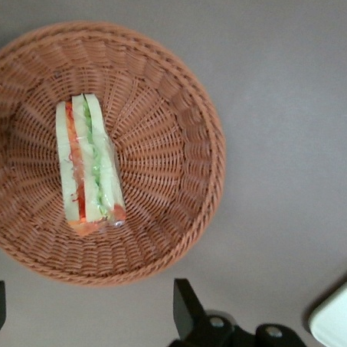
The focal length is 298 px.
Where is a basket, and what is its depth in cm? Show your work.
Location: (190, 134)
Opposite edges: (90, 22), (90, 285)
Span in the image = 285 − 22 = 263 px
Real span ≈ 29.0 cm
Distance from the camera = focal length × real span ÷ span in the image = 298 × 29.0 ÷ 263 = 32.9 cm
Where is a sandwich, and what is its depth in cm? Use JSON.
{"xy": [87, 164], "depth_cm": 27.5}
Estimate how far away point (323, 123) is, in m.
0.35
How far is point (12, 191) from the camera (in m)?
0.37
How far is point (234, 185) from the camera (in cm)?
37.1
